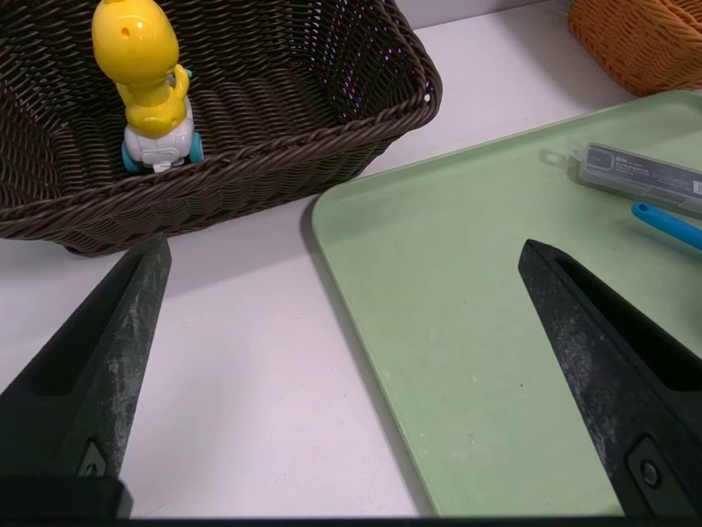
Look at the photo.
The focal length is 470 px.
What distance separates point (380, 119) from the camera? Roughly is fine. Roughly 28 cm.
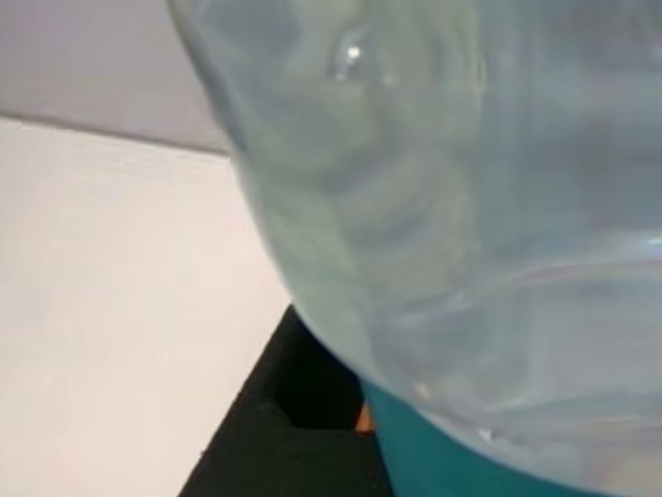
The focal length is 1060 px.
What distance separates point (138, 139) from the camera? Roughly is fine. Roughly 47 cm.
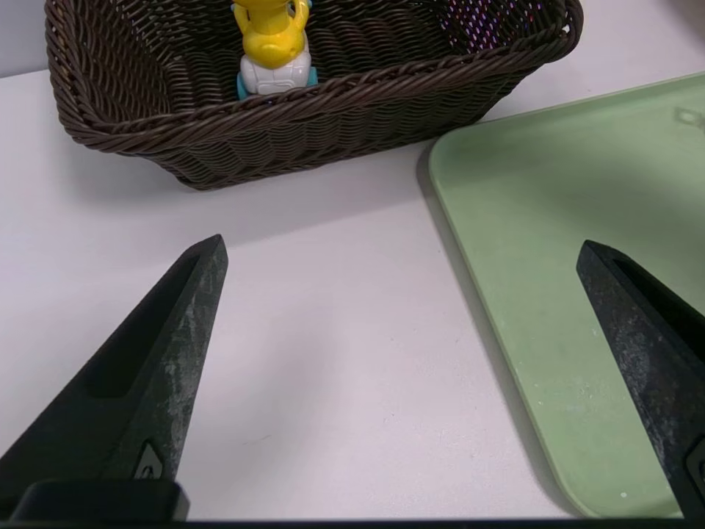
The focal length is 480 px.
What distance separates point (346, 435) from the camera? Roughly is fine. Roughly 27 cm.
